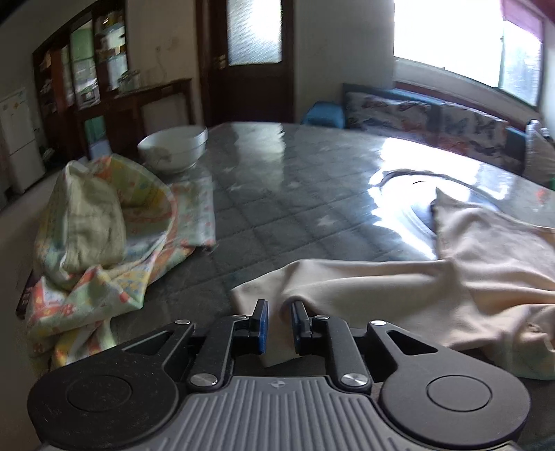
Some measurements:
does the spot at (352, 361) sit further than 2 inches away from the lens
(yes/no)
yes

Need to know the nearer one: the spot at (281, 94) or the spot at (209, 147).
the spot at (209, 147)

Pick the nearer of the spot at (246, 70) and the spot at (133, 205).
the spot at (133, 205)

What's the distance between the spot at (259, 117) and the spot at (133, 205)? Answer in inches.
85 inches

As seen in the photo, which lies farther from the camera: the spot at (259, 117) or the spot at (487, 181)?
the spot at (259, 117)

